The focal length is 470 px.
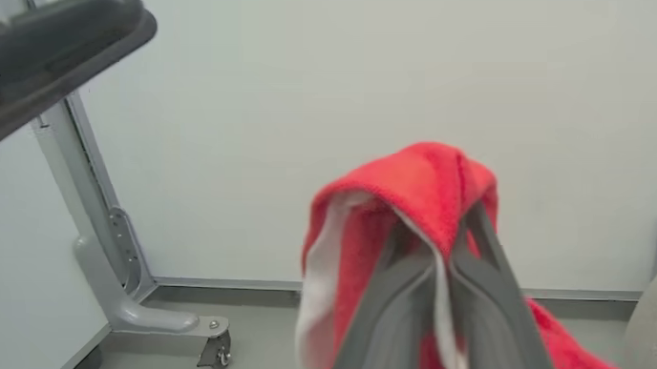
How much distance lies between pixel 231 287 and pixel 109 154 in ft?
1.05

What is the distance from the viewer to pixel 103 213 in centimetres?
92.8

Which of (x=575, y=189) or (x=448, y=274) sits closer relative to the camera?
(x=448, y=274)

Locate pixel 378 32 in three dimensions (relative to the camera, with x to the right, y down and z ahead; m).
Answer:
(0.070, -0.213, 0.648)

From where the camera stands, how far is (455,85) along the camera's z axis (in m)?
0.64

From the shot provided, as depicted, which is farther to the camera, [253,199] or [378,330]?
[253,199]

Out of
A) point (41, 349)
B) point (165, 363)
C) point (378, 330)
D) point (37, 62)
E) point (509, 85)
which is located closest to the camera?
point (378, 330)

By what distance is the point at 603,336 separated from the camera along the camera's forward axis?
71.6 cm

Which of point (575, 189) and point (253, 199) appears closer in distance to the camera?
point (575, 189)

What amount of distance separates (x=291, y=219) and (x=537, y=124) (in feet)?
1.44

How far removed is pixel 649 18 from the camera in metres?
0.52

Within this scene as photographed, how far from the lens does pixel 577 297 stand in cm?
72.2

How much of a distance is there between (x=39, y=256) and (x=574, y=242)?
80.0cm

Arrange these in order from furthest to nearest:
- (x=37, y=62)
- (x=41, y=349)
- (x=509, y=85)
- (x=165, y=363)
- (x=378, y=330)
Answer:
(x=165, y=363), (x=41, y=349), (x=509, y=85), (x=37, y=62), (x=378, y=330)

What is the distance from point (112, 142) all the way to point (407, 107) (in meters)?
0.53

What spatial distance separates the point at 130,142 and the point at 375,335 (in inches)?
34.58

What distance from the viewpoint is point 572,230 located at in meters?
0.68

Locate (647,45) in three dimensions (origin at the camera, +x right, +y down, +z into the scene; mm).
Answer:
(411, -181, 534)

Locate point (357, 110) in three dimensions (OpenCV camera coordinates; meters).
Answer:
(0.045, -0.112, 0.710)

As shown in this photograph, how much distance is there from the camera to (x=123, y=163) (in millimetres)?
904

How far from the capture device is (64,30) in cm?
12.3

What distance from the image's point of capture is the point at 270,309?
0.97m

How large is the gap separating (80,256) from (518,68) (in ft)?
2.40
